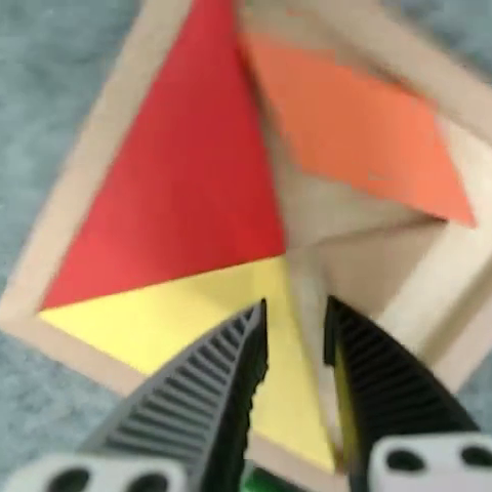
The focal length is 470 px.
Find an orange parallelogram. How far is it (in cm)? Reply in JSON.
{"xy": [359, 144], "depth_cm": 10.2}
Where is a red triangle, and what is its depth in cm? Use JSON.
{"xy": [185, 195], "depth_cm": 10.5}
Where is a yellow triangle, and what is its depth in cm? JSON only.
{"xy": [185, 333], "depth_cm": 11.9}
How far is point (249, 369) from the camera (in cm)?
10.2
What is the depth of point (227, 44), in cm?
9.5
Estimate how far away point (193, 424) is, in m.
0.081
